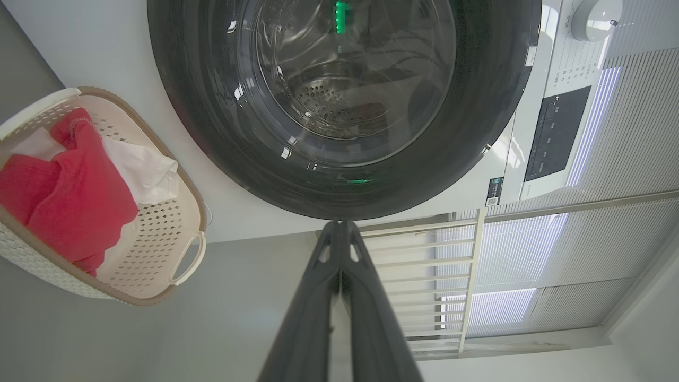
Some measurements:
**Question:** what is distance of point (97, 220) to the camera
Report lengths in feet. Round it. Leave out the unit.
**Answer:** 1

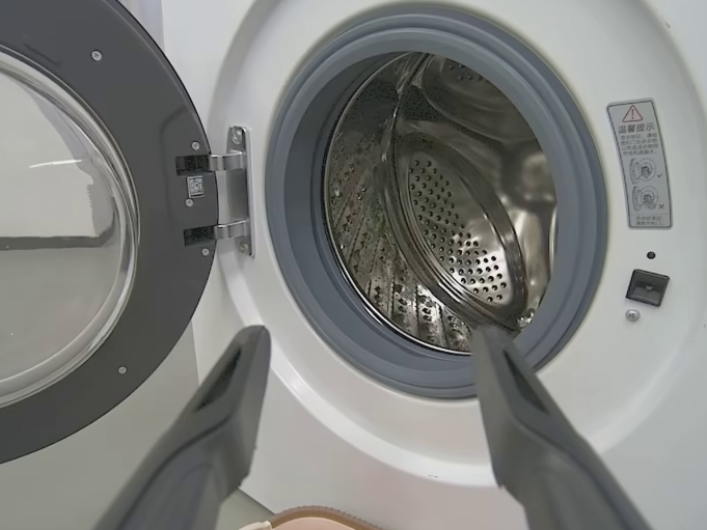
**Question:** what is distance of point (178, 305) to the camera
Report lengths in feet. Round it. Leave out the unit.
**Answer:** 2

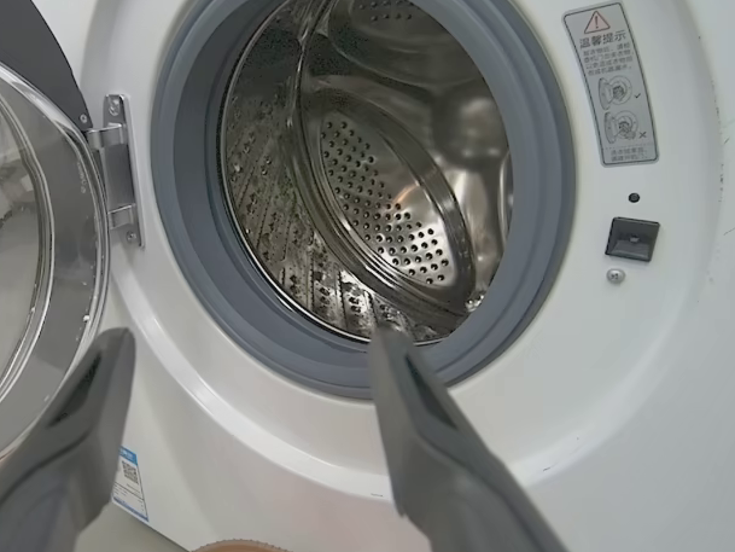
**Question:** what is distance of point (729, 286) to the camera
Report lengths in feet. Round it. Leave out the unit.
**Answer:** 1

